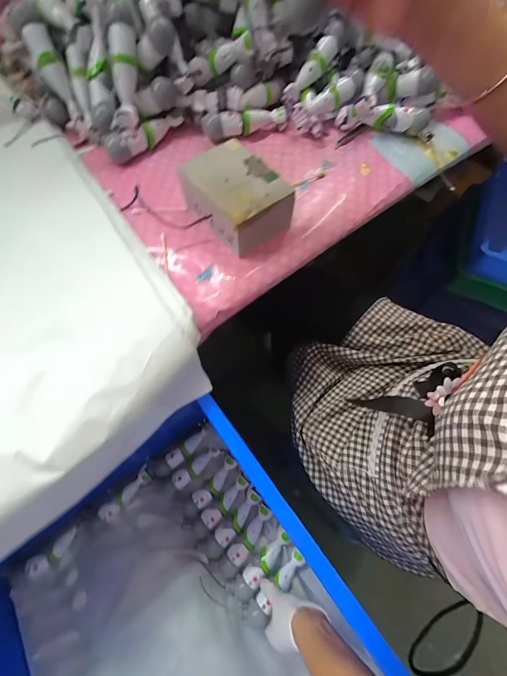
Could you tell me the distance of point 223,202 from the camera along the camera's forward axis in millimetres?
336

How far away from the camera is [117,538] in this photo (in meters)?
0.54

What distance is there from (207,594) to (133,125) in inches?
29.38

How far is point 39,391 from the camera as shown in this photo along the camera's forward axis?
0.986 ft

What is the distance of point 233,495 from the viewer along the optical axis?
1.786ft

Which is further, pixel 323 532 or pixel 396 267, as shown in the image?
pixel 396 267

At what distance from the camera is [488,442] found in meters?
0.18

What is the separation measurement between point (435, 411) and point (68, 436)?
0.35m

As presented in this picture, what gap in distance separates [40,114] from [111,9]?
0.569 ft

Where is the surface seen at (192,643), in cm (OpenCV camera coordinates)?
(-9.6, 48.1, 45.6)

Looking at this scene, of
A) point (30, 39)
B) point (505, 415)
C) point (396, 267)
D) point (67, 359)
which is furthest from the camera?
point (396, 267)

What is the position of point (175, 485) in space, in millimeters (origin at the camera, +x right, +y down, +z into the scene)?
(-145, 275, 540)

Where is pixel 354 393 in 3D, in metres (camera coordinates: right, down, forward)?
(0.164, 0.090, 0.470)

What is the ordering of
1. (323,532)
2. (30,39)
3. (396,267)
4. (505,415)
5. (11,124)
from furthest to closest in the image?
(396,267)
(323,532)
(11,124)
(30,39)
(505,415)

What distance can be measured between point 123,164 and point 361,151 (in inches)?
14.38

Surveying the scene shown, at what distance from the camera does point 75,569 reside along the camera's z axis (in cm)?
52.4

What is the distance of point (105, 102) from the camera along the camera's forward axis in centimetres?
41.1

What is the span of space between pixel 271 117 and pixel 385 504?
0.58m

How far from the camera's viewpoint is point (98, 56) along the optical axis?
0.41 meters

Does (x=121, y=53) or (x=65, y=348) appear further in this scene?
(x=121, y=53)

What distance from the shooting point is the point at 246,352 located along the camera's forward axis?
3.506 ft

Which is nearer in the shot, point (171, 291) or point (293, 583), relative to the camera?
point (171, 291)

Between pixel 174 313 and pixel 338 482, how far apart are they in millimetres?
331
